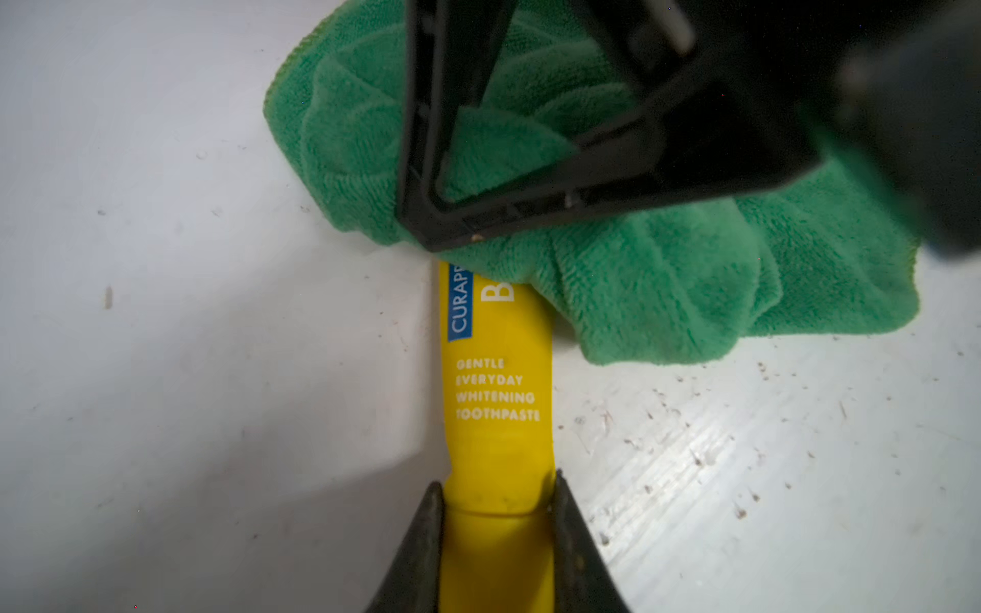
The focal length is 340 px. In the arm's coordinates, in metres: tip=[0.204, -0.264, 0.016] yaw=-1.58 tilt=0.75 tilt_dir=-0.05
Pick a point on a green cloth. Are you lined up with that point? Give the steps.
Green cloth: at (663, 282)
Going straight down, the gripper lands at: (489, 495)
Error right in the image: about 0.038 m
Error up in the image: about 0.047 m
Image right, in the arm's axes = (cos(yaw), sin(yaw)) = (cos(-1.58), sin(-1.58)) = (-0.009, -1.000)
Image up, in the arm's axes = (-sin(yaw), cos(yaw)) = (1.000, -0.009)
Move = error right * image right + error up * image up = 0.038 * (-0.009, -1.000) + 0.047 * (1.000, -0.009) = (0.047, -0.038) m
New position = tip + move = (0.204, -0.264) + (0.047, -0.038) = (0.251, -0.302) m
Distance to move = sqrt(0.047^2 + (-0.038)^2) = 0.060 m
Lined up (within 0.02 m)? 0.060 >= 0.02, so no
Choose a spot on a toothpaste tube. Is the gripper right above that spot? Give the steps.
Toothpaste tube: at (499, 382)
Going straight down, the gripper lands at: (489, 495)
Error right in the image: about 0.003 m
Error up in the image: about 0.028 m
Image right, in the arm's axes = (cos(yaw), sin(yaw)) = (cos(-1.58), sin(-1.58)) = (-0.009, -1.000)
Image up, in the arm's axes = (-sin(yaw), cos(yaw)) = (1.000, -0.009)
Move = error right * image right + error up * image up = 0.003 * (-0.009, -1.000) + 0.028 * (1.000, -0.009) = (0.028, -0.003) m
New position = tip + move = (0.204, -0.264) + (0.028, -0.003) = (0.232, -0.267) m
Distance to move = sqrt(0.028^2 + (-0.003)^2) = 0.028 m
Lined up (within 0.02 m)? 0.028 >= 0.02, so no
